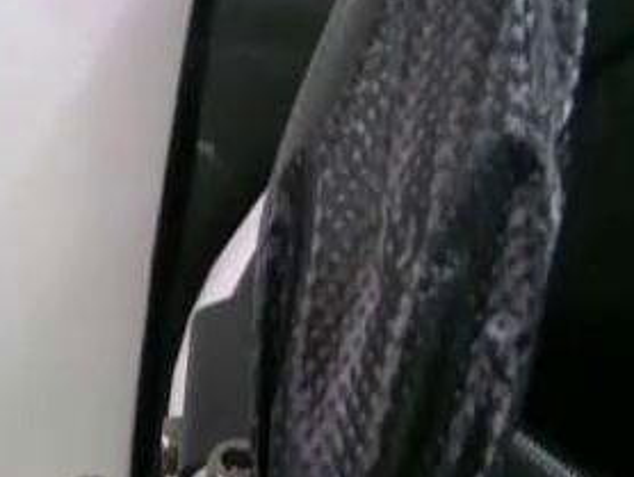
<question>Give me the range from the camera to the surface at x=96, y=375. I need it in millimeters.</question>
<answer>The depth is 382 millimeters.</answer>
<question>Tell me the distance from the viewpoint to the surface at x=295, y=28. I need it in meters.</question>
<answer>The camera is 0.330 meters from the surface at x=295, y=28.</answer>
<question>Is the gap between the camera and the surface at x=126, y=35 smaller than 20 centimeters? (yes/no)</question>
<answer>no</answer>
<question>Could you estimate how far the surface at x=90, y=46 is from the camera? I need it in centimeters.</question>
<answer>I'd estimate 33.5 centimeters.</answer>
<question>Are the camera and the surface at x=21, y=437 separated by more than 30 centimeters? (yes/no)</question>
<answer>yes</answer>
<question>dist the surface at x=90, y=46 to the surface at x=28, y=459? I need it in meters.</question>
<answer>Around 0.171 meters.</answer>
